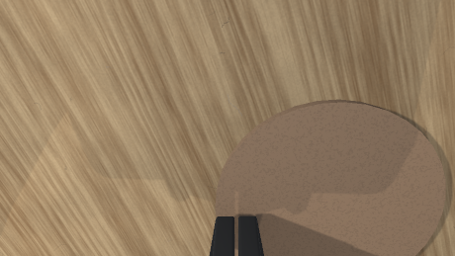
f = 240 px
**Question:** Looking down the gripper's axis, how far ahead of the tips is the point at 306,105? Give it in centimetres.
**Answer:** 0.7 cm

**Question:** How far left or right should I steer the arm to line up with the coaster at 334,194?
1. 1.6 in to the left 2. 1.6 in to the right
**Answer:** 2

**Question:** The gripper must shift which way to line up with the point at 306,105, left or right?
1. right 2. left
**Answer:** 1

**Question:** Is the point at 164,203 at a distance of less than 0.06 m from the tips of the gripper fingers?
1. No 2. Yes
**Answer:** 2

